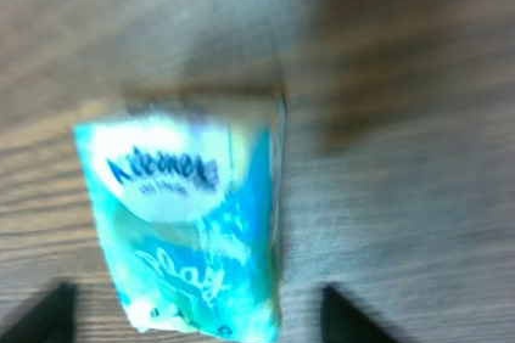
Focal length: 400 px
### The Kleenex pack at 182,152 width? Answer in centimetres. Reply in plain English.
roughly 5.0 cm

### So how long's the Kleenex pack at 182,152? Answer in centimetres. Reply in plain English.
7.0 cm.

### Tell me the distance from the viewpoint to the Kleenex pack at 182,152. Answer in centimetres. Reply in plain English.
9.2 cm, roughly.

